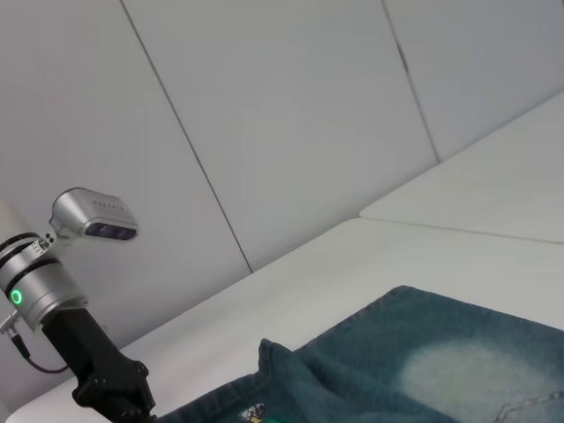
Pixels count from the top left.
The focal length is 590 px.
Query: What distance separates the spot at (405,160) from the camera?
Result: Roughly 100.7 centimetres
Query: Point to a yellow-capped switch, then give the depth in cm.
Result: Can't see any yellow-capped switch
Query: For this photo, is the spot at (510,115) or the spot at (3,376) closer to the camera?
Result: The spot at (3,376)
